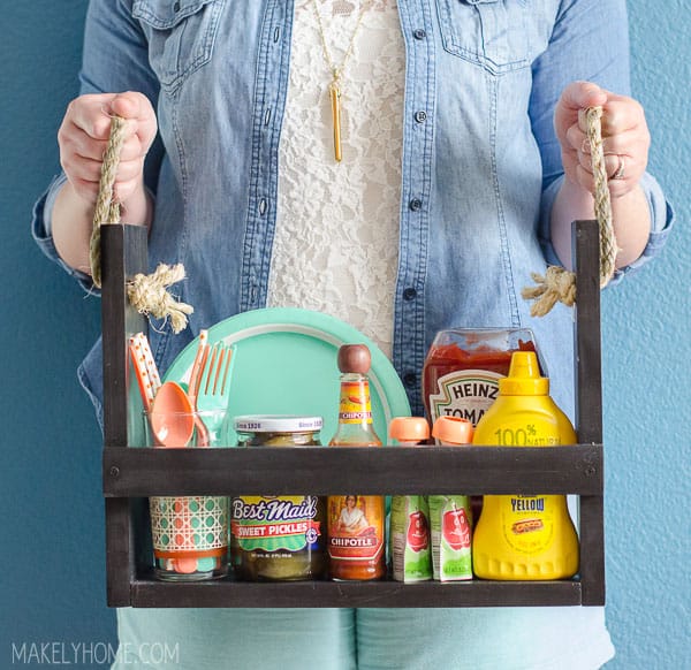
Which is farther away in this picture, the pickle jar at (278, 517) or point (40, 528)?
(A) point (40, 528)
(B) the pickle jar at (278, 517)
A
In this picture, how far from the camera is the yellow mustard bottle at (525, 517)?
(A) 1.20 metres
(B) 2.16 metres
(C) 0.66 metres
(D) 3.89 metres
A
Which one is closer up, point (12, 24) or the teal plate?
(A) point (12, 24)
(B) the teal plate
B
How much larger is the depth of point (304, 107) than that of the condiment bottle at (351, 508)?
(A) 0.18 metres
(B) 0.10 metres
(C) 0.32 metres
A
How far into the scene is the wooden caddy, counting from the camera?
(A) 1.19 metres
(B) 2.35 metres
A
